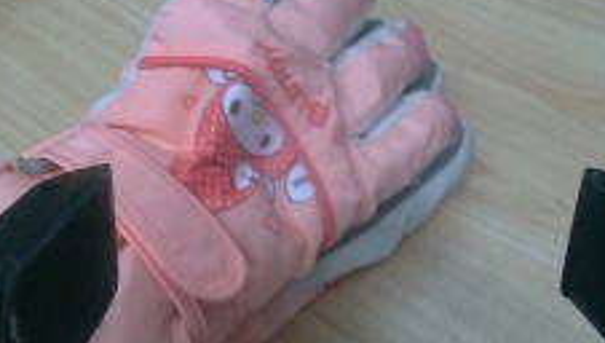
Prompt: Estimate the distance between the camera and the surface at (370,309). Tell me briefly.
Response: Estimated at 22.3 cm.

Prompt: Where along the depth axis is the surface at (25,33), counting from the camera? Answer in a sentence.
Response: The camera is 33.2 cm from the surface at (25,33).

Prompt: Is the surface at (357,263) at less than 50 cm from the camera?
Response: Yes.

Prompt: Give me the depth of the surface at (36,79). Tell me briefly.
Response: 31.0 cm.

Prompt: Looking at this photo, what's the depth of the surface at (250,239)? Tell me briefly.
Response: 17.0 cm from the camera.

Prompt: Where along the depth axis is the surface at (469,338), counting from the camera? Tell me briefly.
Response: Looks like 21.3 cm.

